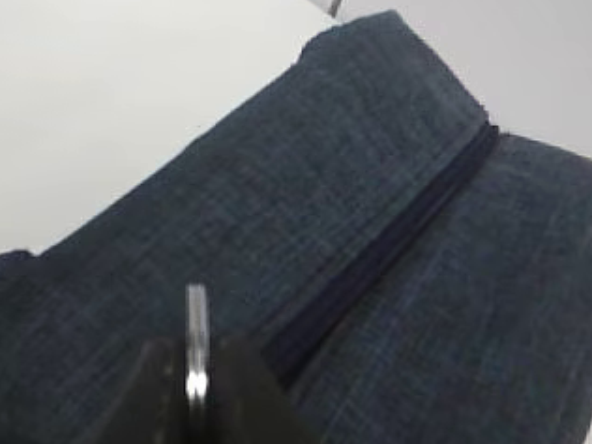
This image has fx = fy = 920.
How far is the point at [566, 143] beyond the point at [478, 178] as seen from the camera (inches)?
The point at [566, 143] is 12 in farther back.
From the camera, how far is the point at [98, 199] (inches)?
Its depth is about 18 in.
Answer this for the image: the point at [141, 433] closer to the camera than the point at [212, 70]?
yes
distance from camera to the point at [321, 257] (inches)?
8 in or so.
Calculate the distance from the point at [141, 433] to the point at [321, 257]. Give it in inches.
Roughly 4 in.
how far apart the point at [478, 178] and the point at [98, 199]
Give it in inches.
Around 10 in.
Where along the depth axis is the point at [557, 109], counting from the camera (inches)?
Its depth is about 22 in.
